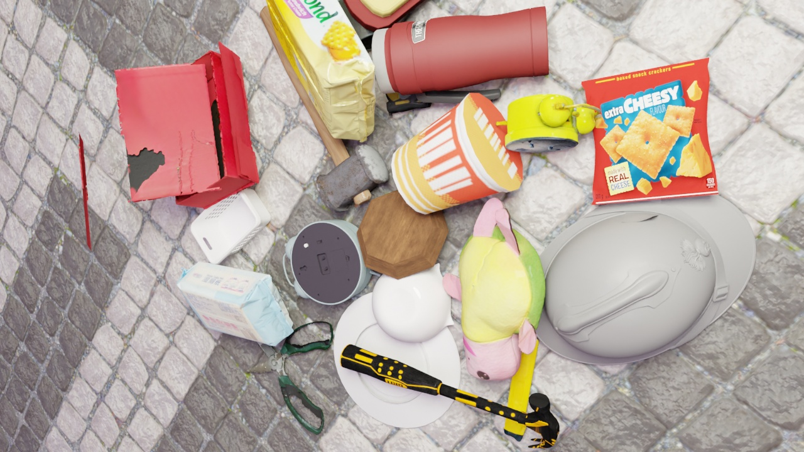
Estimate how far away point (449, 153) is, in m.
0.648
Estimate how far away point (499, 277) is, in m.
0.657
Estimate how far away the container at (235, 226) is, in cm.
91.9
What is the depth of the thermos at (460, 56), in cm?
68.9
